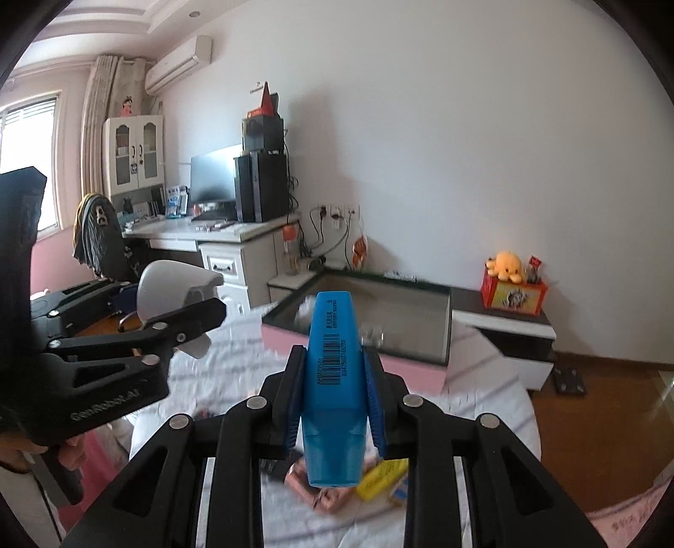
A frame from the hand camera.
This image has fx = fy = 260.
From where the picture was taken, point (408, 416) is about 6.9 centimeters away.
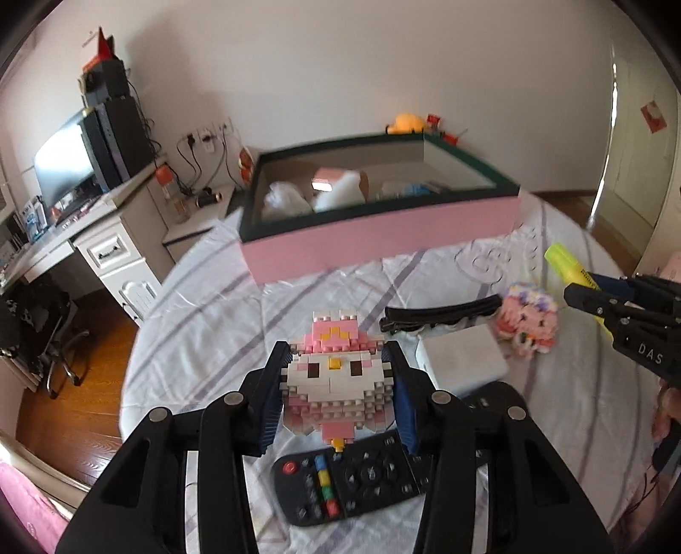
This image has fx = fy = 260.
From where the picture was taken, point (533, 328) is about 14.1 centimeters away.
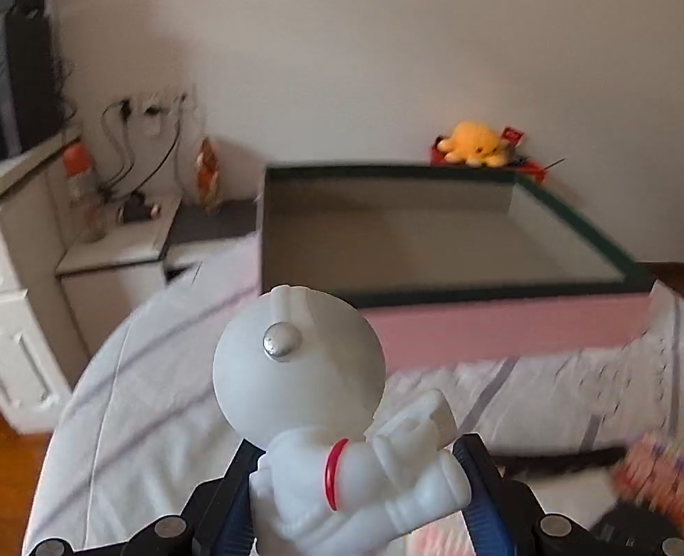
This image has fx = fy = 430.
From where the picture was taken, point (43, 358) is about 86.2 centimeters away.
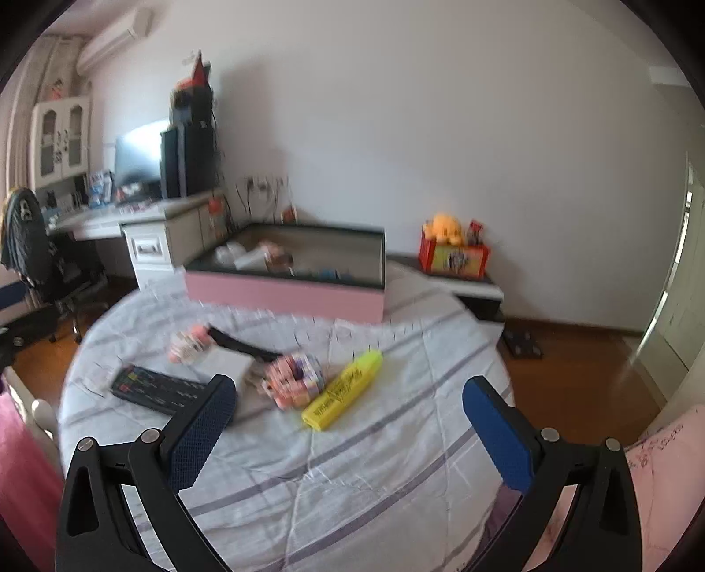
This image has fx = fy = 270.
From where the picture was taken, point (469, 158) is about 116.3 centimeters away.
